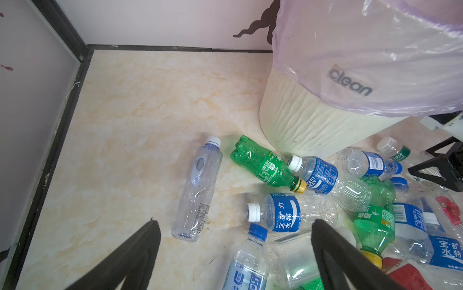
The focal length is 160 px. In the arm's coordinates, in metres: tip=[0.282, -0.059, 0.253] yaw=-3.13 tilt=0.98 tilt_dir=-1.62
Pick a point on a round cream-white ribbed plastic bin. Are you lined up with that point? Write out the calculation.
Round cream-white ribbed plastic bin: at (306, 128)
Where the gripper would land if lowered vertically: (220, 234)
Error right in the image ~ 0.140 m
Error up in the image ~ 0.149 m
Image right, in the arm's axes = (cos(yaw), sin(yaw)) = (cos(-3.13), sin(-3.13)) = (-1.000, -0.012)
Image up, in the arm's axes = (-sin(yaw), cos(yaw)) = (0.012, -1.000)
Move = error right * image right + error up * image up = 0.140 * (-1.000, -0.012) + 0.149 * (0.012, -1.000) = (-0.138, -0.151) m
New position = tip + move = (0.282, -0.059) + (-0.138, -0.151) = (0.144, -0.210) m
Distance to move = sqrt((-0.138)**2 + (-0.151)**2) = 0.205 m
Lined up (within 0.02 m)? 0.205 >= 0.02, so no
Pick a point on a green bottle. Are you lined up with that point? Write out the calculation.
Green bottle: at (251, 156)
Where the gripper would land if lowered vertically: (220, 234)
Error right in the image ~ 0.055 m
Error up in the image ~ 0.127 m
Image right, in the arm's axes = (cos(yaw), sin(yaw)) = (cos(-3.13), sin(-3.13)) = (-1.000, -0.012)
Image up, in the arm's axes = (-sin(yaw), cos(yaw)) = (0.012, -1.000)
Move = error right * image right + error up * image up = 0.055 * (-1.000, -0.012) + 0.127 * (0.012, -1.000) = (-0.053, -0.128) m
New position = tip + move = (0.282, -0.059) + (-0.053, -0.128) = (0.229, -0.187) m
Distance to move = sqrt((-0.053)**2 + (-0.128)**2) = 0.139 m
Lined up (within 0.02 m)? 0.139 >= 0.02, so no
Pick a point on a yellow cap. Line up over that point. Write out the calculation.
Yellow cap: at (301, 186)
Where the gripper would land if lowered vertically: (220, 234)
Error right in the image ~ 0.157 m
Error up in the image ~ 0.076 m
Image right, in the arm's axes = (cos(yaw), sin(yaw)) = (cos(-3.13), sin(-3.13)) = (-1.000, -0.012)
Image up, in the arm's axes = (-sin(yaw), cos(yaw)) = (0.012, -1.000)
Move = error right * image right + error up * image up = 0.157 * (-1.000, -0.012) + 0.076 * (0.012, -1.000) = (-0.156, -0.078) m
New position = tip + move = (0.282, -0.059) + (-0.156, -0.078) = (0.126, -0.137) m
Distance to move = sqrt((-0.156)**2 + (-0.078)**2) = 0.174 m
Already lined up (within 0.02 m)? 0.174 >= 0.02, so no
